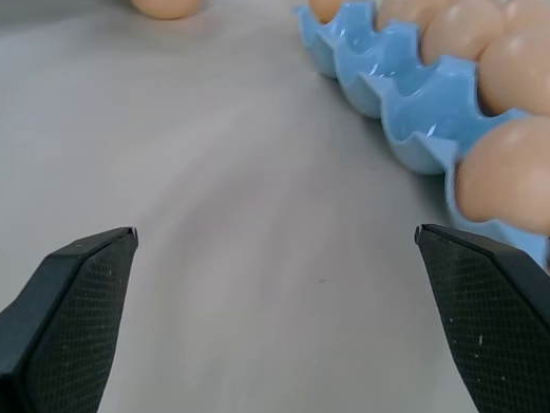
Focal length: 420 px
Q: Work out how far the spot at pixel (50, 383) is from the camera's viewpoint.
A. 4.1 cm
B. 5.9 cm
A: B.
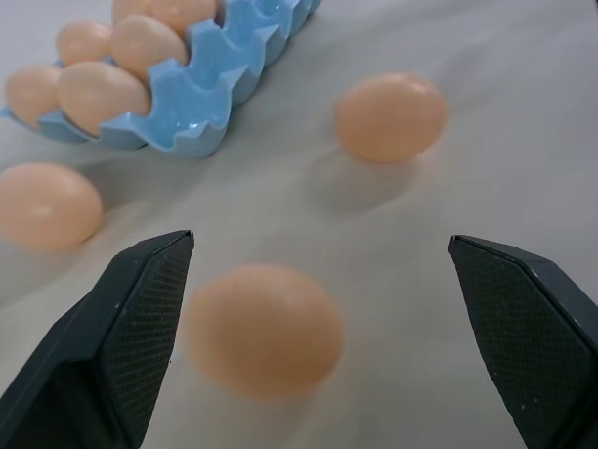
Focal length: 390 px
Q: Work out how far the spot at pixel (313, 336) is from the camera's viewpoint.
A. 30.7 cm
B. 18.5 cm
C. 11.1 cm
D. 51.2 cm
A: C.
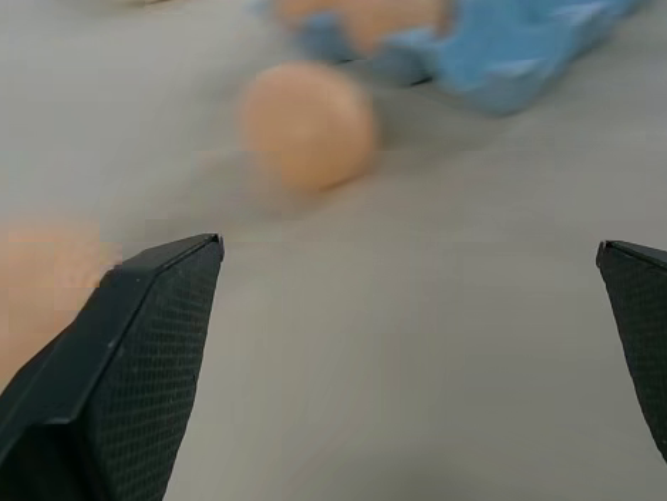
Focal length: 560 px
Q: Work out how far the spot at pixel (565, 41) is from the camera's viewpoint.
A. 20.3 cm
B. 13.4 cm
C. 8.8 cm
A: A.
